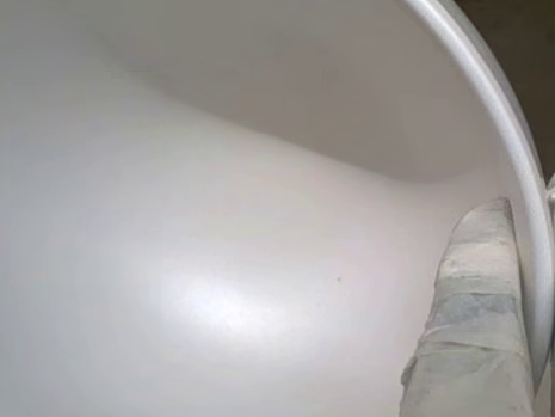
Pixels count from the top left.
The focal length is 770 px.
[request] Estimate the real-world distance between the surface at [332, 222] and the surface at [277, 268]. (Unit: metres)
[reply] 0.017
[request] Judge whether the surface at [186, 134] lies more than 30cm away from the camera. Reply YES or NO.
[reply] NO.
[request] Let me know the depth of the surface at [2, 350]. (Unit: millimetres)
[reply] 169
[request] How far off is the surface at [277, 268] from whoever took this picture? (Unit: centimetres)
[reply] 18.2
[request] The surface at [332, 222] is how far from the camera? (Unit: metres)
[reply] 0.176
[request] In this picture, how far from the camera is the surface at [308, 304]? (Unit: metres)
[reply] 0.180
